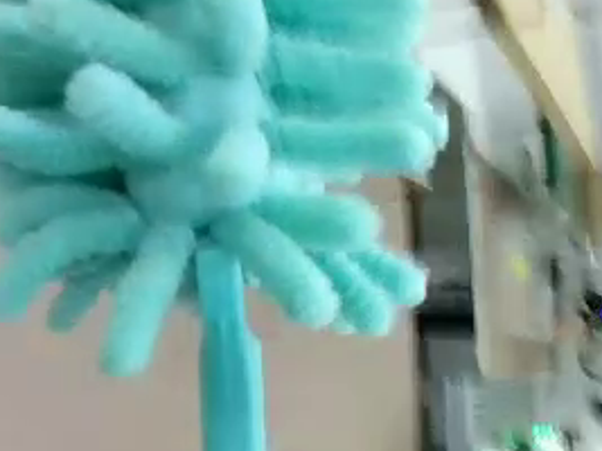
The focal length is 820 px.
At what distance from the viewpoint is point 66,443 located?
0.57m

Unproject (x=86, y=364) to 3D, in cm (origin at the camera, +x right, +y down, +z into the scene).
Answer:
(-16.1, 10.4, 59.6)

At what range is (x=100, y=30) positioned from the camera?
10.6cm

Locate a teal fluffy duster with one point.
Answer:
(197, 41)

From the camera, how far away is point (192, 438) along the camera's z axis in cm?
70.7

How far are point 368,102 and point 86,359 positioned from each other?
1.702ft

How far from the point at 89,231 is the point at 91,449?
51.8 centimetres

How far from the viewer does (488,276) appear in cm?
214.1

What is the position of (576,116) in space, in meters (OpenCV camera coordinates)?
(0.237, -0.096, 0.675)

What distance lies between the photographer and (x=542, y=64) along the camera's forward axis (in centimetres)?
54.1

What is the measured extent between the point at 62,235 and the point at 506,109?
262.5 centimetres

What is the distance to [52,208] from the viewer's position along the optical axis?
0.12m

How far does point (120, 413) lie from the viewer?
24.63 inches

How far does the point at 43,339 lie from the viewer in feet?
1.83
